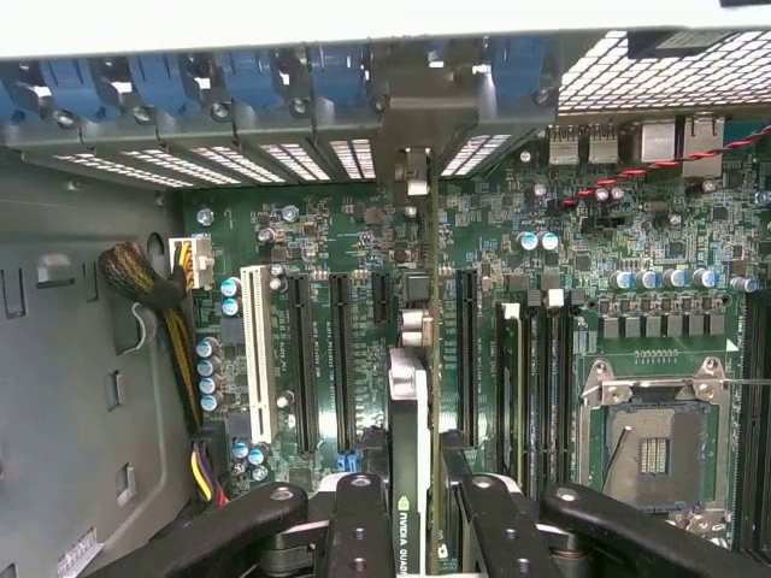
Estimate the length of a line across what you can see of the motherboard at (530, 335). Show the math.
Physical span ≈ 27.7 cm
Edges: (194, 318), (745, 346)
Apparent span = √((745 - 194)² + (346 - 318)²) = 552 px
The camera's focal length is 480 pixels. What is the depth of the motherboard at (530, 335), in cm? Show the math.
Depth = focal length × physical span / apparent span = 480 × 27.7 / 552 = 24.1 cm
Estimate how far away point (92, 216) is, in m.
0.171
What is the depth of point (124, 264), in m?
0.167
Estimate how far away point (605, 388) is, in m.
0.236
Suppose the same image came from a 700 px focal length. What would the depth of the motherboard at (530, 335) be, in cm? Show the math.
Depth = focal length × physical span / apparent span = 700 × 27.7 / 552 = 35.1 cm
